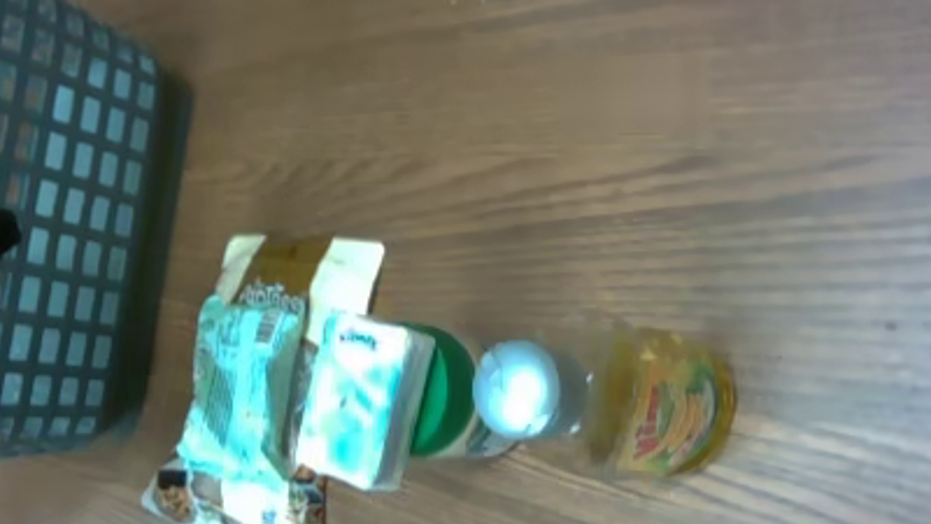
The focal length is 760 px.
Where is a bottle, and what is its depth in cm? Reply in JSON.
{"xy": [620, 387], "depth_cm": 25.8}
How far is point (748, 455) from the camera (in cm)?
34.2
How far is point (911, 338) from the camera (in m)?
0.309
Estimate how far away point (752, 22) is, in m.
0.368
